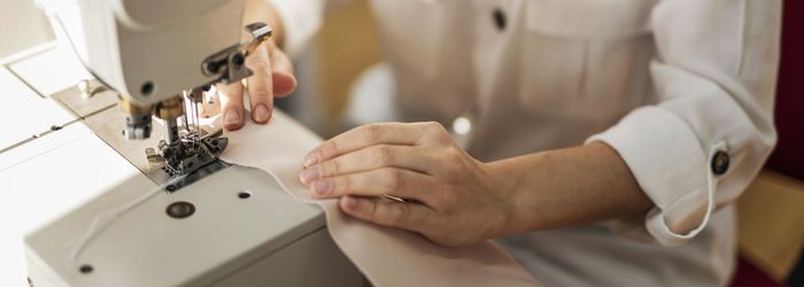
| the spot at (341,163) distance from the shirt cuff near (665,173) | 0.281 metres |
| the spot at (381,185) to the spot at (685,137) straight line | 0.284 metres |
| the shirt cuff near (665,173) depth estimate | 1.216 metres |
